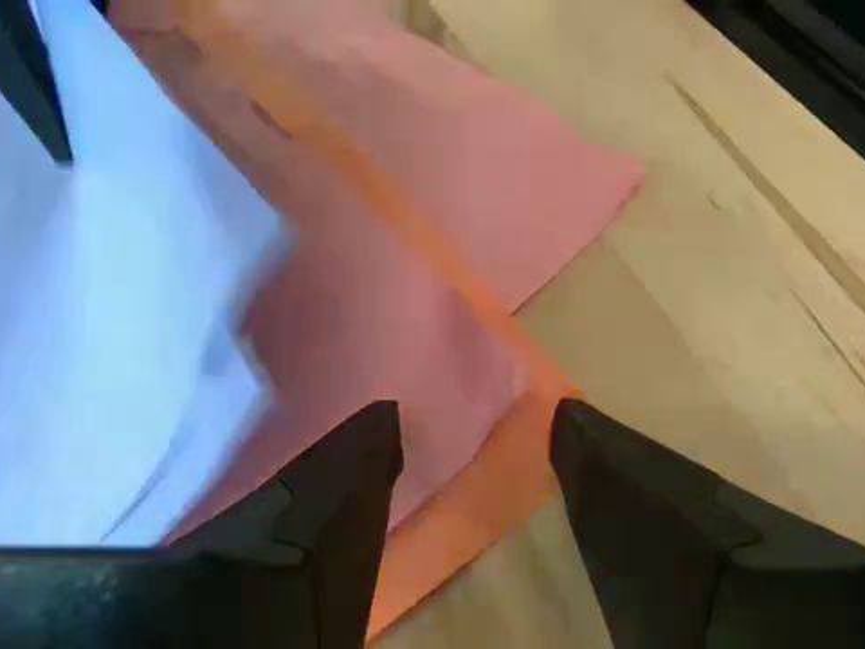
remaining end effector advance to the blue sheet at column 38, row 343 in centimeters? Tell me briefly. Something like 3.6 cm.
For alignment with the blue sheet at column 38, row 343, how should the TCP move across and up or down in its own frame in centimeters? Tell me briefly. The offset is 10.4 cm left and 0.3 cm up.
